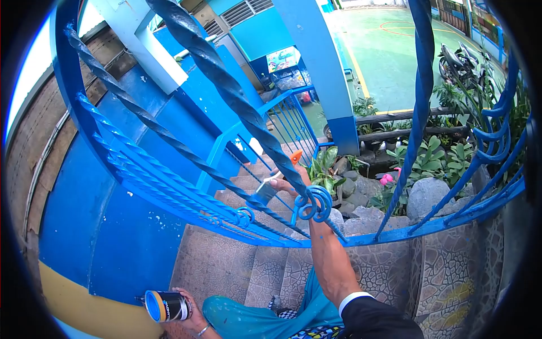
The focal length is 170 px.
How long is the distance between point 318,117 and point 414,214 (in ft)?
9.800

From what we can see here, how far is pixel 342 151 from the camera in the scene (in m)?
2.278

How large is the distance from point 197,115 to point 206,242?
1.704m

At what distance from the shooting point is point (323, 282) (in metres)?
0.343

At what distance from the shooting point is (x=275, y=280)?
0.972 meters

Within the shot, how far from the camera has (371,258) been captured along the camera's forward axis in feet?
1.804

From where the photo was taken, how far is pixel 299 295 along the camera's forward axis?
717 millimetres

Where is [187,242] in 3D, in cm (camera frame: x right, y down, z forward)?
(-104.2, 95.3, 178.5)

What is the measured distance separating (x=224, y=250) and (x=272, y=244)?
82.5 cm

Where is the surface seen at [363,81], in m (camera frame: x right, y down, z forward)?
(2.269, -2.062, 3.573)

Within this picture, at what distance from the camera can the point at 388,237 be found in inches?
17.31

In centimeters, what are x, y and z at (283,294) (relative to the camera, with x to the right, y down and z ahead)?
(5.8, 71.3, 75.7)

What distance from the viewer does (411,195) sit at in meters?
0.597

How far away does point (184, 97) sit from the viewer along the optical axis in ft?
6.558

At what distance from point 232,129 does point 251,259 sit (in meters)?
1.097

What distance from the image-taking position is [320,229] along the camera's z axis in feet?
1.256
